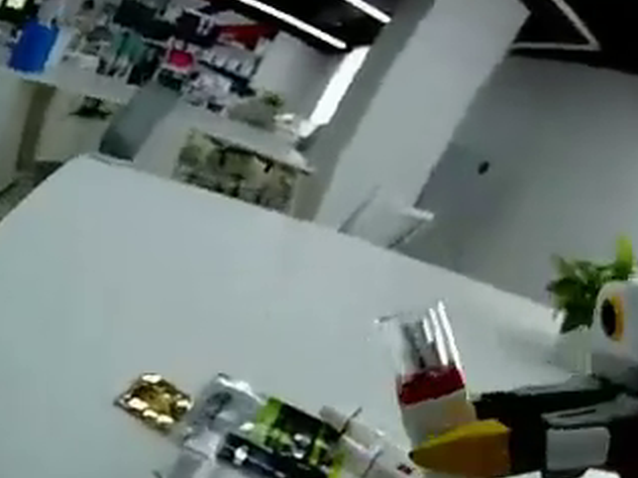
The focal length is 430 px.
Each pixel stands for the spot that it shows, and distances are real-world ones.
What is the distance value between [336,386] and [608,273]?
0.86 m

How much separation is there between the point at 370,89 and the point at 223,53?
3.44m

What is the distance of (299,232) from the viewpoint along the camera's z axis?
1105mm

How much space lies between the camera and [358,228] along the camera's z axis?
138.2 centimetres

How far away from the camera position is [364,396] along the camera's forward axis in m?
0.51

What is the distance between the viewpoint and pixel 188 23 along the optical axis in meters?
4.30

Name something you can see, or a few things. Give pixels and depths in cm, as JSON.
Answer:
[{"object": "small gold packet", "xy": [154, 402], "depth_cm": 36.7}, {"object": "green-and-black sachet", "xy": [283, 440], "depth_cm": 38.3}]

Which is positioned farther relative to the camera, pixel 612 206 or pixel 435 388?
pixel 612 206

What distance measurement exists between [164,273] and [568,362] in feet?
3.22

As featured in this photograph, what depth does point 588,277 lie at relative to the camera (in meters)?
0.97

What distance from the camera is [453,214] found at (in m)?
3.38

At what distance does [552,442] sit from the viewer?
16.0 centimetres

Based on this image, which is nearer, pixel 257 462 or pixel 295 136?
pixel 257 462

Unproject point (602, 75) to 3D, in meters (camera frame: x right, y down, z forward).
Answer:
(1.992, -1.378, 2.591)

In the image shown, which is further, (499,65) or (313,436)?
(499,65)

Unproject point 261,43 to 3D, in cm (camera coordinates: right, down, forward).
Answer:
(-101.2, -272.2, 559.3)

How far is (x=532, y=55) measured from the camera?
10.642 feet

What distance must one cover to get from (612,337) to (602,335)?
0.045ft
